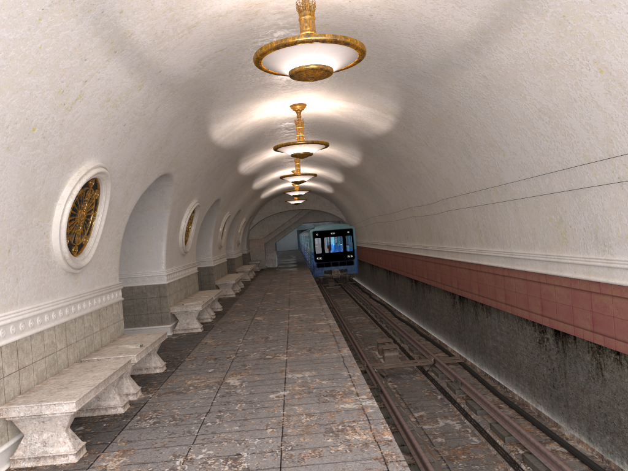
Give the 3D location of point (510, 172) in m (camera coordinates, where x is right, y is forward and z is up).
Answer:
(2.58, 7.13, 0.83)

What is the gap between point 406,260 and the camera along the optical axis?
1537cm

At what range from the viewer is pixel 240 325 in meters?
10.8

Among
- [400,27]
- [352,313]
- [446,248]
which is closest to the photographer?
[400,27]

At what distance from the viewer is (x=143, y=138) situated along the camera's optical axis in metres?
6.77

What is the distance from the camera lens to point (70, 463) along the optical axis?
436cm

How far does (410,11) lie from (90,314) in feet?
16.0

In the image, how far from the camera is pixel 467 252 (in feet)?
32.1

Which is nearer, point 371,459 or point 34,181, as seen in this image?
point 371,459

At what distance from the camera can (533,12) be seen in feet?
14.7

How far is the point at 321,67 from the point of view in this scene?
15.4 ft

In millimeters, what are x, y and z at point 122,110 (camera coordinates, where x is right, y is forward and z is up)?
(-2007, 5696, 1313)

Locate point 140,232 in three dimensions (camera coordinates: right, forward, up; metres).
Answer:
(-3.25, 10.16, 0.06)

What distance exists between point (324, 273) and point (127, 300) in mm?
17978

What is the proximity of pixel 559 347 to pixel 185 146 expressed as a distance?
6123 mm

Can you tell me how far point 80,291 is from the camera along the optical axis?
6.15 metres

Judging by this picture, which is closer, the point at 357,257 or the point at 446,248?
the point at 446,248

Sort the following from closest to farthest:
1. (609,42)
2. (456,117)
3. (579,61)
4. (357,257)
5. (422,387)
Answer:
(609,42) → (579,61) → (456,117) → (422,387) → (357,257)

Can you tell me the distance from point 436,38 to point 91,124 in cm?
365

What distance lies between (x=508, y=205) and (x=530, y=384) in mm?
2605

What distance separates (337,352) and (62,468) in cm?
408

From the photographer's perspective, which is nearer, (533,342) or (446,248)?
(533,342)

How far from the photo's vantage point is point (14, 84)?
151 inches
